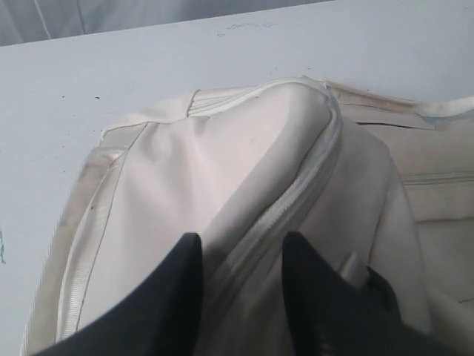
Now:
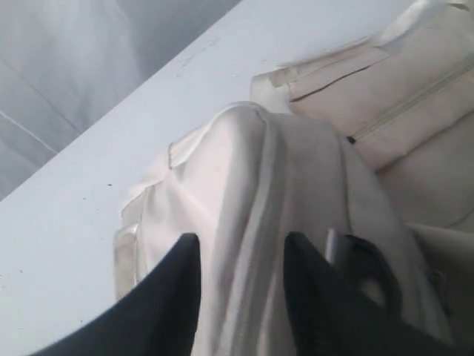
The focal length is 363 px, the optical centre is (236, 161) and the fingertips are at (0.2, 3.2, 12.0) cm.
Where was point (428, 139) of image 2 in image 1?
[434, 220]
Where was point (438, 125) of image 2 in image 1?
[449, 213]
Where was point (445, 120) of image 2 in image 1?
[456, 212]
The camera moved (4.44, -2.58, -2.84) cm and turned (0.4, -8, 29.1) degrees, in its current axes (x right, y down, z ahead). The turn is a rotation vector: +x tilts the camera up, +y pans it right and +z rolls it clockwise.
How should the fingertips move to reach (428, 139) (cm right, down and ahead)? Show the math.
In image 1: (434, 220)
Lens distortion: small
Without the rotation = (434, 220) rotated by (-0.4, 8, -29.1) degrees = (509, 101)
Disparity in x = 509 − 428 = 81 px
Pixels from centre = 509 − 236 = 273 px
Depth = (focal length × move right − pixels from centre × move ahead) / disparity = (363 × 4.44 − 273 × (-2.84)) / 81 = (1611.72 − (-775.32)) / 81 = 2387.04 / 81 = 29.5 cm
Right of the camera ≈ 15.5 cm
Down from the camera ≈ -1.8 cm
From the fingertips = (right, down, depth) − fingertips = (15.5, -1.8, 29.5) − (0.2, 3.2, 12.0) = (15.3, -5.0, 17.5) cm
Between the fingers? no
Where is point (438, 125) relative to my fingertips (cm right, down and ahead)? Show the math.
In image 1: (449, 213)
Lens distortion: small
Without the rotation = (449, 213) rotated by (-0.4, 8, -29.1) degrees = (521, 86)
Disparity in x = 521 − 438 = 83 px
Pixels from centre = 521 − 236 = 285 px
Depth = (focal length × move right − pixels from centre × move ahead) / disparity = (363 × 4.44 − 285 × (-2.84)) / 83 = (1611.72 − (-809.4)) / 83 = 2421.12 / 83 = 29.2 cm
Right of the camera ≈ 16.0 cm
Down from the camera ≈ -2.8 cm
From the fingertips = (right, down, depth) − fingertips = (16.0, -2.8, 29.2) − (0.2, 3.2, 12.0) = (15.8, -6.0, 17.2) cm
Between the fingers? no
